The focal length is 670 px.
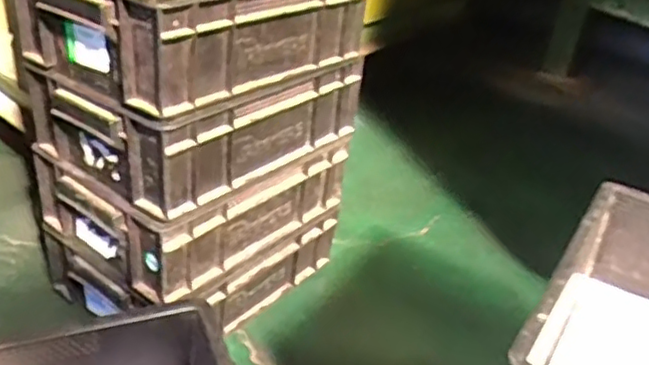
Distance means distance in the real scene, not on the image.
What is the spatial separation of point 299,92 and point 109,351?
357 mm

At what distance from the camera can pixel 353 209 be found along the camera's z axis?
117.9 centimetres

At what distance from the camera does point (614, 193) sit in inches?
26.57

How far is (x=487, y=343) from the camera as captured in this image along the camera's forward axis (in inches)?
35.96

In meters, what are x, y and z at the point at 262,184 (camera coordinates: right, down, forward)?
(-0.076, 0.002, 0.814)

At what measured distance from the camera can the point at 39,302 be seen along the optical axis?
0.858 metres

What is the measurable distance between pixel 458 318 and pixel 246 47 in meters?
0.489

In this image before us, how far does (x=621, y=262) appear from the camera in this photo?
2.301ft

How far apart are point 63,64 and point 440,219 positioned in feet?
2.329

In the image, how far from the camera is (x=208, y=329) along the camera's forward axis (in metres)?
0.582

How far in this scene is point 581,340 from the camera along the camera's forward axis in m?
0.792

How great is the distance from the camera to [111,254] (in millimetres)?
801

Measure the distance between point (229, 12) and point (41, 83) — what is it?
0.836 feet

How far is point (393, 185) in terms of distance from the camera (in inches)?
49.42

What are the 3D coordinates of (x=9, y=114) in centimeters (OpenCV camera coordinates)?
(-50.2, -10.8, 106.2)

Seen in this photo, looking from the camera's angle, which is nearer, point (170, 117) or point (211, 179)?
point (170, 117)

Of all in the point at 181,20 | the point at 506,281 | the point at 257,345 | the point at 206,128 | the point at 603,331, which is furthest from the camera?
the point at 506,281

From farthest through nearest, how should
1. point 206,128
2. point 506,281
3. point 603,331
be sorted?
point 506,281 → point 603,331 → point 206,128

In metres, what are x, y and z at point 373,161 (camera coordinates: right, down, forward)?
(0.095, -0.041, 1.289)

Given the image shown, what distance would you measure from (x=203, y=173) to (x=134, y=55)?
146 millimetres

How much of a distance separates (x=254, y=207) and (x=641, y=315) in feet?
1.481

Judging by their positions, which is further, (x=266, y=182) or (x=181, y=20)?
(x=266, y=182)

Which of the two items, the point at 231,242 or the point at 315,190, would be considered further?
the point at 315,190
